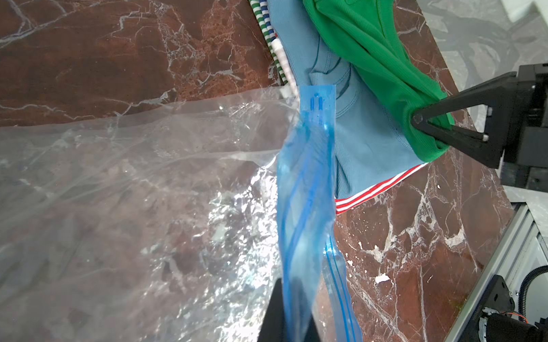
> I'd like the distance from the camera to the point at (x=263, y=257). Tell me briefly.
The point at (x=263, y=257) appears at a camera distance of 0.271 m.
> Q: distance between the point at (x=126, y=208) and the point at (x=447, y=59)? Tell me briefly.
The point at (x=447, y=59) lies at a distance from the point at (x=126, y=208) of about 0.676 m.
> Depth to the point at (x=525, y=89), please. Tell me briefly.
The camera sees the point at (x=525, y=89) at a depth of 0.156 m.
